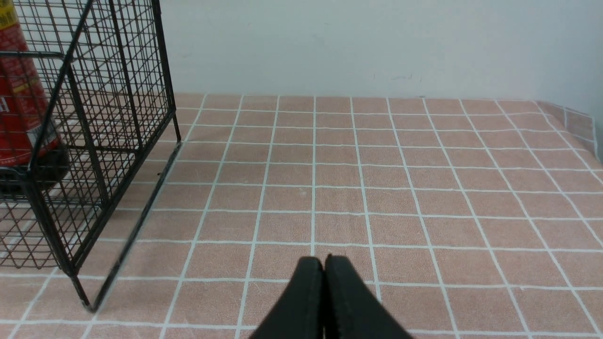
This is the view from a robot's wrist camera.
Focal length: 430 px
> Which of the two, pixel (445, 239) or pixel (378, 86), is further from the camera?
Pixel (378, 86)
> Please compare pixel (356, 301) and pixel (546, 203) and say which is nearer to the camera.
Pixel (356, 301)
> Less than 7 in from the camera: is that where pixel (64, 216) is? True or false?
False
